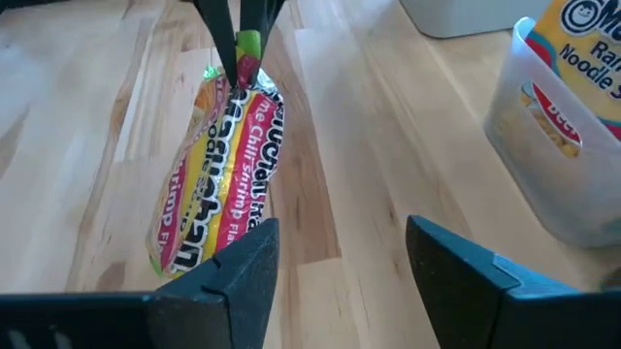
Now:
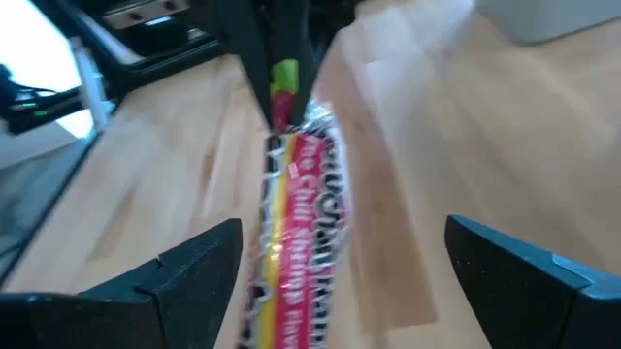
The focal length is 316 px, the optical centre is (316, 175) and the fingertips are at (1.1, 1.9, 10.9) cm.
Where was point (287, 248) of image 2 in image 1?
[235, 177]
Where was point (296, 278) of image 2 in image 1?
[239, 200]
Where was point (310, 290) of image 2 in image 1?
[249, 211]
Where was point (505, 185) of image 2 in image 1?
[403, 155]
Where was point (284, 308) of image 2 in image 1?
[229, 221]
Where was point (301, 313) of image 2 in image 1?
[239, 226]
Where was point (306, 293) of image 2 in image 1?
[245, 212]
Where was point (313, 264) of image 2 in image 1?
[252, 192]
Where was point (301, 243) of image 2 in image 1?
[246, 175]
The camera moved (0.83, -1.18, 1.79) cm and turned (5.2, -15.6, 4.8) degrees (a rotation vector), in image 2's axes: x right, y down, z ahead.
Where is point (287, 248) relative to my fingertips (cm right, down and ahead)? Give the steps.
In image 1: (235, 177)
Lens distortion: small
Corrected for the turn = (235, 177) rotated by (-5.2, 15.6, -4.8) degrees = (324, 208)
Parallax in y = 208 - 248 = -40 px
Pixels from centre = 208 - 175 = 33 px
Depth = (focal length * move down - pixels from centre * move ahead) / parallax = (316 * (-1.18) - 33 * 1.79) / (-40) = (-372.88 - 59.07) / (-40) = -431.95 / (-40) = 10.8 cm
Right of the camera = (x - centre x) * depth / focal length = (287 - 316) * 10.8 / 316 = -1.0 cm
Down from the camera = (y - centre y) * depth / focal length = (248 - 175) * 10.8 / 316 = 2.5 cm
Offset = (right, down, depth) - fingertips = (-1.0, 2.5, 10.8) - (1.1, 1.9, 10.9) = (-2.1, 0.6, -0.1) cm
Would the fingertips close on that exact spot? maybe
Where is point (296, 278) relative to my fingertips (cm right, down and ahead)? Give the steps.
In image 1: (239, 200)
Lens distortion: small
Corrected for the turn = (239, 200) rotated by (-5.2, 15.6, -4.8) degrees = (330, 231)
Parallax in y = 231 - 278 = -47 px
Pixels from centre = 231 - 175 = 56 px
Depth = (focal length * move down - pixels from centre * move ahead) / parallax = (316 * (-1.18) - 56 * 1.79) / (-47) = (-372.88 - 100.24) / (-47) = -473.12 / (-47) = 10.1 cm
Right of the camera = (x - centre x) * depth / focal length = (296 - 316) * 10.1 / 316 = -0.6 cm
Down from the camera = (y - centre y) * depth / focal length = (278 - 175) * 10.1 / 316 = 3.3 cm
Offset = (right, down, depth) - fingertips = (-0.6, 3.3, 10.1) - (1.1, 1.9, 10.9) = (-1.7, 1.4, -0.8) cm
Would the fingertips close on that exact spot? maybe
